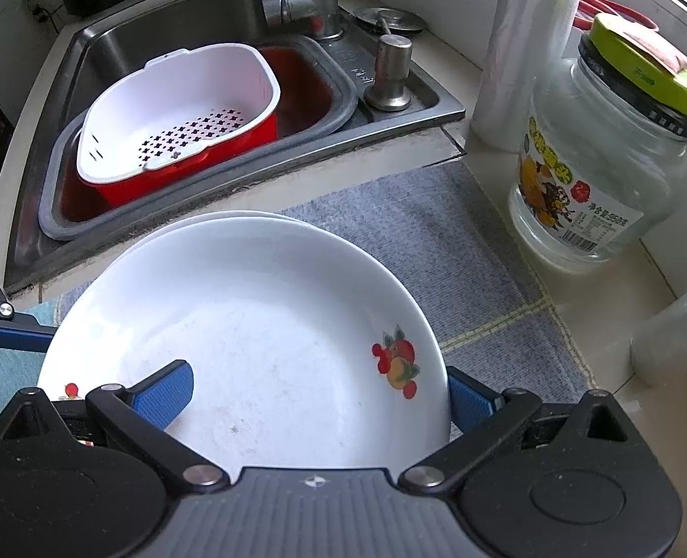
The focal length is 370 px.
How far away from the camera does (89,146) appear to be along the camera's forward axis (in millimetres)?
293

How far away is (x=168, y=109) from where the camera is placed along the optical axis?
38.7cm

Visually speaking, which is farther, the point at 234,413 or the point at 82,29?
the point at 82,29

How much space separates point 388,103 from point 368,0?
10.98 inches

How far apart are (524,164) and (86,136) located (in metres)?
0.383

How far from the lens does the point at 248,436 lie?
13.7cm

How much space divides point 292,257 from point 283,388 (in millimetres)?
56

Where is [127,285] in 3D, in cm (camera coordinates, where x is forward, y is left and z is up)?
(14.8, 9.6, -0.3)

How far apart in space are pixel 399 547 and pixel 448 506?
0.041ft

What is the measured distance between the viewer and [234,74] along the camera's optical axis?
0.369 meters

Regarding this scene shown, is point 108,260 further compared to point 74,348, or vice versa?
point 108,260

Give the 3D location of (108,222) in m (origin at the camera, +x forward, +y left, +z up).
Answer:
(0.250, 0.183, 0.044)

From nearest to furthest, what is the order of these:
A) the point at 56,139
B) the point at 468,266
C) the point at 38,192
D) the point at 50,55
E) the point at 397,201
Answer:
the point at 468,266 → the point at 397,201 → the point at 38,192 → the point at 56,139 → the point at 50,55

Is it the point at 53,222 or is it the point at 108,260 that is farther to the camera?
the point at 53,222

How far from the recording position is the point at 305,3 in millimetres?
329

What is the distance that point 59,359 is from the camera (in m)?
0.119

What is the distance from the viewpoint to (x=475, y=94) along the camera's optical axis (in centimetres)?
30.9

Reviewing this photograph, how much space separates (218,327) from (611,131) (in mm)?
214

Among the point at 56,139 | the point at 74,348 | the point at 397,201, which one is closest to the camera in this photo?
the point at 74,348

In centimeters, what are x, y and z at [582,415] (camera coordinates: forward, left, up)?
(7.3, -5.8, -3.2)

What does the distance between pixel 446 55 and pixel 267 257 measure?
13.00 inches

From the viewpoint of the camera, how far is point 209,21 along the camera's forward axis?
582 millimetres

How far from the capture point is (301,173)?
0.265 meters
